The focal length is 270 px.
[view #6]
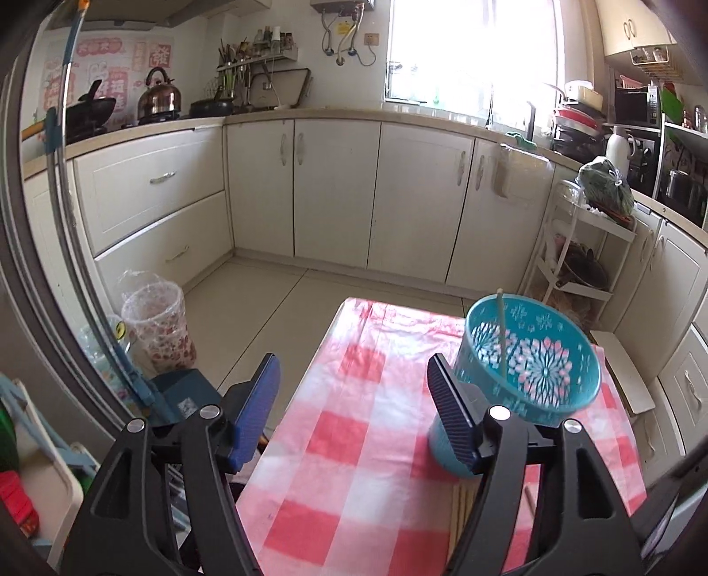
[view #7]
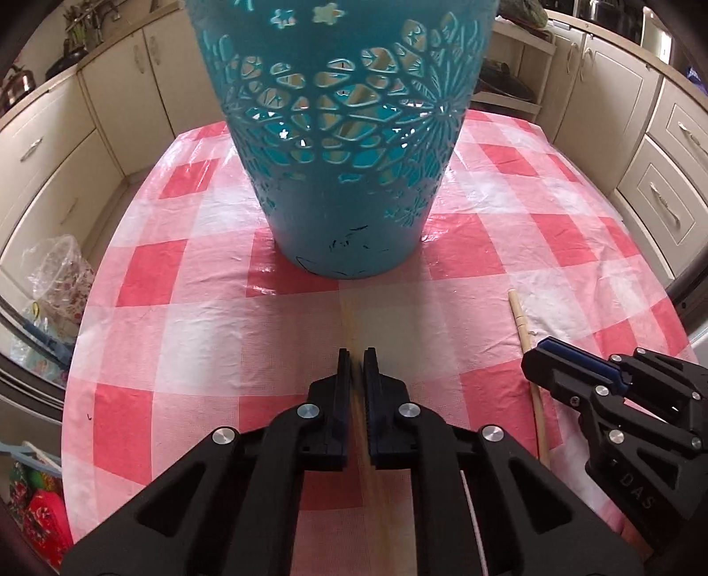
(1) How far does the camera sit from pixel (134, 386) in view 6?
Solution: By my estimate, pixel (134, 386) in view 6 is 450 mm from the camera.
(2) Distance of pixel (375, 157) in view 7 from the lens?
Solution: Relative to the camera, pixel (375, 157) in view 7 sits at a depth of 88 mm.
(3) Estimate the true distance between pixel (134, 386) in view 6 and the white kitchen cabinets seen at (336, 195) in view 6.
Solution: The distance from pixel (134, 386) in view 6 to the white kitchen cabinets seen at (336, 195) in view 6 is 1026 mm.
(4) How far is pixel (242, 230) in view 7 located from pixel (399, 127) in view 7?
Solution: A string stretched from pixel (242, 230) in view 7 to pixel (399, 127) in view 7 would measure 138 mm.
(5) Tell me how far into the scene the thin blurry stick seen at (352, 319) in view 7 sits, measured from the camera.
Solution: The picture puts the thin blurry stick seen at (352, 319) in view 7 at a depth of 144 mm.
